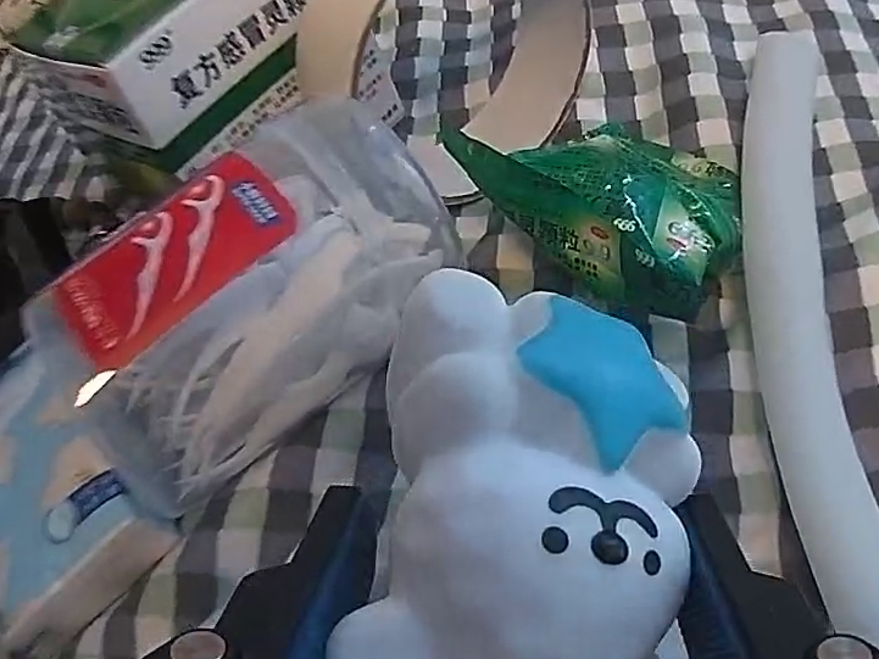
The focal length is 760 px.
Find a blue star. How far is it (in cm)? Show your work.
Pixel: (585, 356)
Opposite edges: (550, 312), (644, 431)
Size in pixels = sqrt((644 - 550)**2 + (431 - 312)**2) = 152 px
Physical size ~ 2.2 cm
Depth = focal length * physical size / size in pixels = 760 * 2.2 / 152 = 11.0 cm
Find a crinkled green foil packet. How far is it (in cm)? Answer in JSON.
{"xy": [640, 218], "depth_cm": 15.4}
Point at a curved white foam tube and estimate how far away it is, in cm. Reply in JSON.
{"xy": [863, 575], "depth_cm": 12.8}
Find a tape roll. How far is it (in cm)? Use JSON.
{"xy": [532, 98], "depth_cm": 22.8}
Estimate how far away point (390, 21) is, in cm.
27.4
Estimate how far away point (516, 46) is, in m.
0.234
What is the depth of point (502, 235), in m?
0.196
